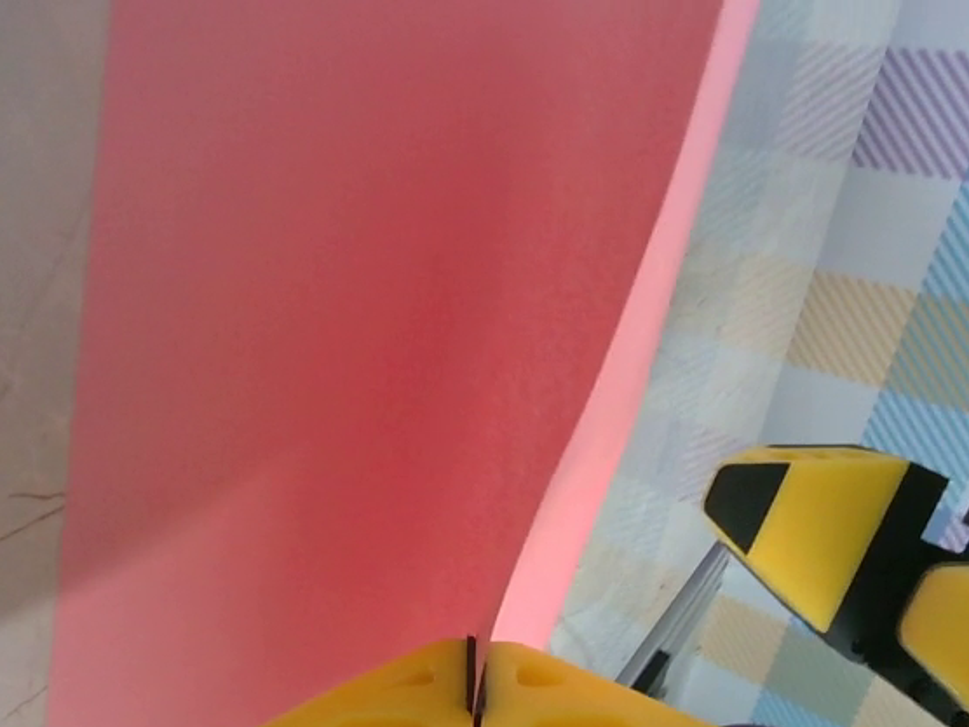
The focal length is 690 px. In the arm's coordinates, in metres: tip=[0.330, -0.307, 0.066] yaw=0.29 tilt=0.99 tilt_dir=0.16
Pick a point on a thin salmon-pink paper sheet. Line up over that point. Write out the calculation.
Thin salmon-pink paper sheet: at (389, 231)
Going straight down, the gripper lands at: (272, 566)
Gap right in the image ≈ 0.033 m
Gap up in the image ≈ 0.047 m
Image right, in the arm's axes = (cos(yaw), sin(yaw)) = (cos(0.29), sin(0.29)) = (0.958, 0.286)
Image up, in the arm's axes = (-sin(yaw), cos(yaw)) = (-0.286, 0.958)
Move = gap right * image right + gap up * image up = 0.033 * (0.958, 0.286) + 0.047 * (-0.286, 0.958) = (0.018, 0.054) m
Goal = tip + move = (0.330, -0.307) + (0.018, 0.054) = (0.348, -0.253) m
Distance to move = sqrt(0.018^2 + 0.054^2) = 0.057 m
Lined up to begin with (within 0.02 m)? 0.057 >= 0.02, so no
